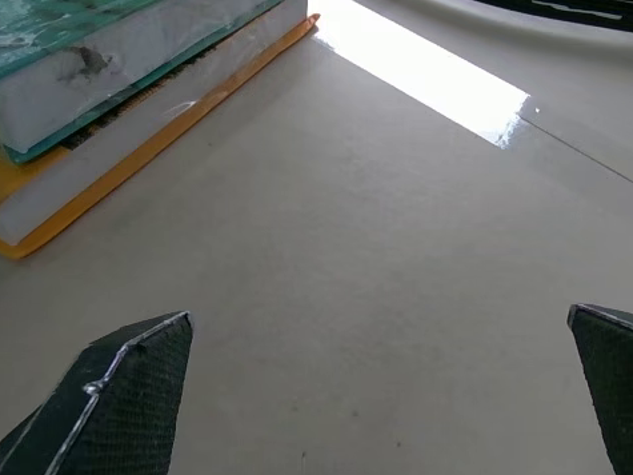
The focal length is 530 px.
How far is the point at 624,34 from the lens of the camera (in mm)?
336

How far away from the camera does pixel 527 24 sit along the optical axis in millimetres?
330

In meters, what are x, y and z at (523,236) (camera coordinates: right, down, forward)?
(0.086, 0.000, 0.217)

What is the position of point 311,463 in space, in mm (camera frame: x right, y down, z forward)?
(-1, 64, 146)

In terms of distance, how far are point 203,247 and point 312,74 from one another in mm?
125

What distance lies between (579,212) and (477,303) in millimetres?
76

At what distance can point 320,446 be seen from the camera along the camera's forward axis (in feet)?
0.494

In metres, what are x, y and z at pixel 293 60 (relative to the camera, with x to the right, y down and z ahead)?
(-0.012, -0.093, 0.283)

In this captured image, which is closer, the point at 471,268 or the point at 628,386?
the point at 628,386

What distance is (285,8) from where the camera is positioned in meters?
0.275

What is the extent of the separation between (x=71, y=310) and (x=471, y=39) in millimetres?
262

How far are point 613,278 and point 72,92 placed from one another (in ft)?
0.698

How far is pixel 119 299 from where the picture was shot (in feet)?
0.591

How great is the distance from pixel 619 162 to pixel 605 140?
1.6 cm

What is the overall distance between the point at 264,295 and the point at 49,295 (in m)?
0.072

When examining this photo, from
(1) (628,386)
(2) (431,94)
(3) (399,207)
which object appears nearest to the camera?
(1) (628,386)

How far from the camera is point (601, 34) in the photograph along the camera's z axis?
0.333 m

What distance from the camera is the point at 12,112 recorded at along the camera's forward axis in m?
0.165

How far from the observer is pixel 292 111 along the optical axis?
25.6cm

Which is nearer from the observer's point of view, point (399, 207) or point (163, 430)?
point (163, 430)

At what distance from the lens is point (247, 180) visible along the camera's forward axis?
0.224m

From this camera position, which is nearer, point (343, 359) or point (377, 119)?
point (343, 359)

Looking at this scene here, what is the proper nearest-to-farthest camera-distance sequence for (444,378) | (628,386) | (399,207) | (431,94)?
(628,386) → (444,378) → (399,207) → (431,94)
